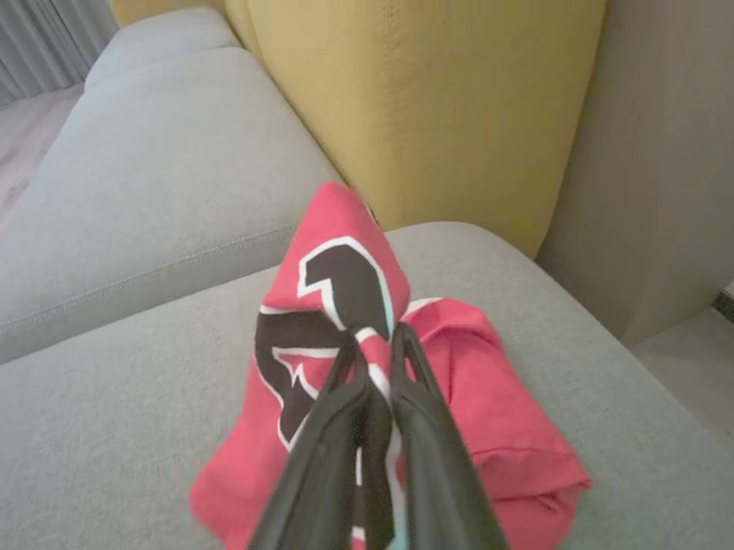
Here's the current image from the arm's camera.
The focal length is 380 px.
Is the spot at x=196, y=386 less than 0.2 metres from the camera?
no
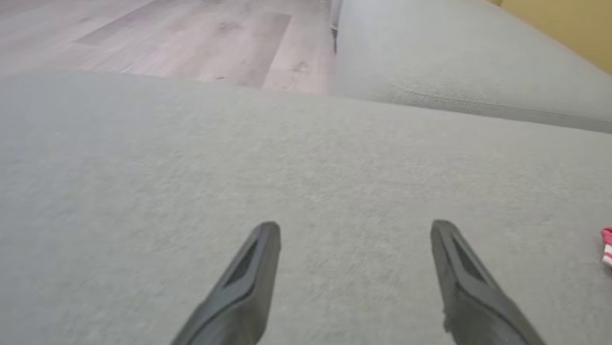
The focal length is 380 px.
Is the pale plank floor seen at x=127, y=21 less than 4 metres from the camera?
yes
